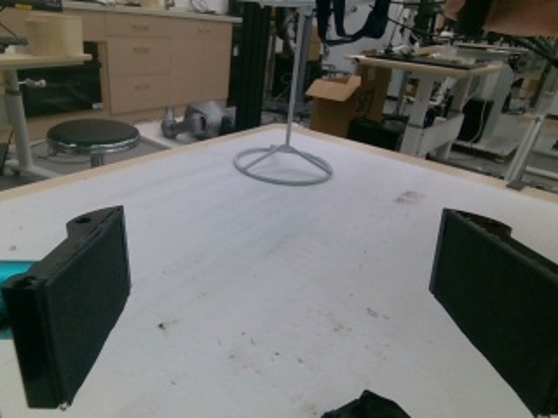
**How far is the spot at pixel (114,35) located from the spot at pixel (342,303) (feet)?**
9.5 feet

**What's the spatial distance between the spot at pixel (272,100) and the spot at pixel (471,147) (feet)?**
5.7 feet

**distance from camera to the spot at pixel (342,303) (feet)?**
0.9 feet

